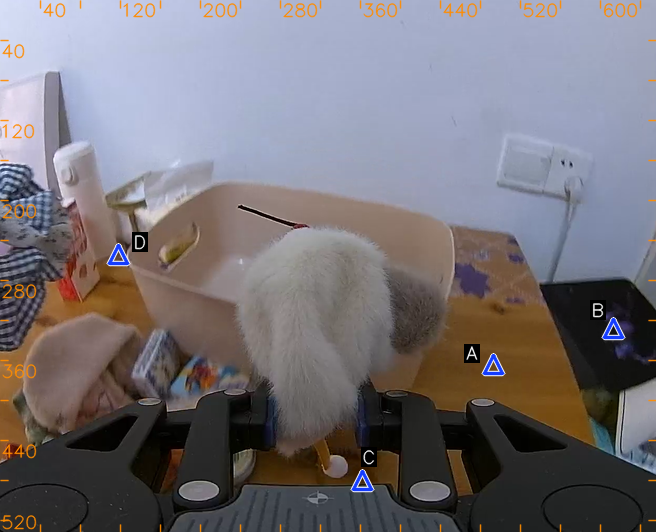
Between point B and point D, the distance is 74.7 centimeters.
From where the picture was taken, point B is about 47.9 centimeters away.
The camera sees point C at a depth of 26.9 centimeters.
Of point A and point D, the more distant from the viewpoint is point D.
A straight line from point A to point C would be 19.2 centimeters long.
